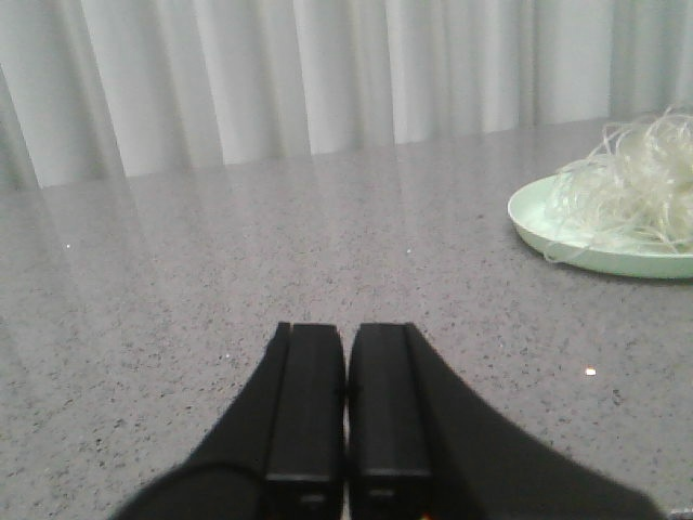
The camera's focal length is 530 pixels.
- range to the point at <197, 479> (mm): 66
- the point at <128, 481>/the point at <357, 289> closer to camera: point at <128, 481>
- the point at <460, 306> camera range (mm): 326
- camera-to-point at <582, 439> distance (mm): 216
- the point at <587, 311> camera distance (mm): 302
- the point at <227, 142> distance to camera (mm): 788
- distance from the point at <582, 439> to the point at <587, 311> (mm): 103
